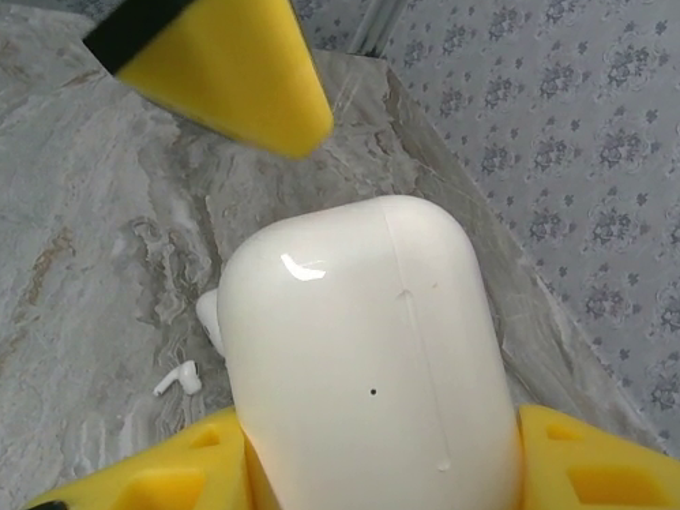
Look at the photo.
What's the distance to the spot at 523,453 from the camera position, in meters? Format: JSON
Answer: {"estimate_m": 0.073}
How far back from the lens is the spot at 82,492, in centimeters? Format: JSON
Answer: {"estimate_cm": 7.0}
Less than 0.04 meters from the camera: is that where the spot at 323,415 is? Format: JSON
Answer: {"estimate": false}
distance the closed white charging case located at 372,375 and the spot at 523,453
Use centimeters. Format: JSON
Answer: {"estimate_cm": 2.4}
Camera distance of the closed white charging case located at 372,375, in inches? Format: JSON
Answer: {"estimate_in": 3.2}
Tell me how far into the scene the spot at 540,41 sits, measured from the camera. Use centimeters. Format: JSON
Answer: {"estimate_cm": 61.7}
